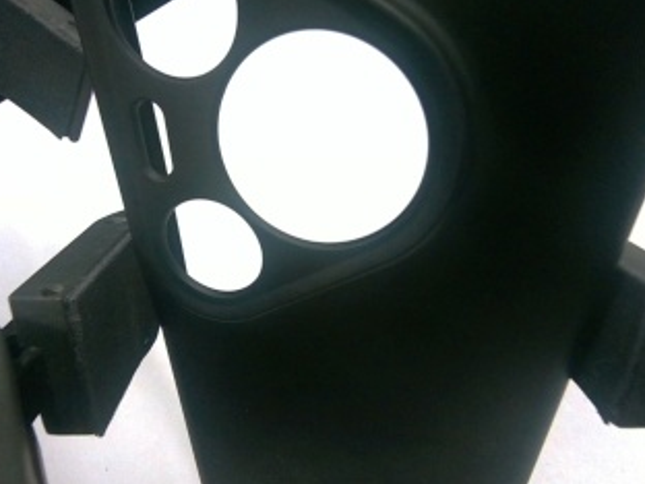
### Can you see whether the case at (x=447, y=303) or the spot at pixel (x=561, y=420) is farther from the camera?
My answer is the spot at pixel (x=561, y=420).

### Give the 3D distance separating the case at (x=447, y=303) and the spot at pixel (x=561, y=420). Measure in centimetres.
About 12.8 centimetres apart.

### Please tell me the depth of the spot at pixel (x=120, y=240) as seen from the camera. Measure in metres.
0.078 metres or so.

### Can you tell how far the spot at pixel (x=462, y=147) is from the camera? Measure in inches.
Roughly 2.7 inches from the viewpoint.

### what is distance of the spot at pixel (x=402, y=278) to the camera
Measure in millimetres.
Close to 77 millimetres.

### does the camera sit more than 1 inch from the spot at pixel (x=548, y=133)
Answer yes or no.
yes

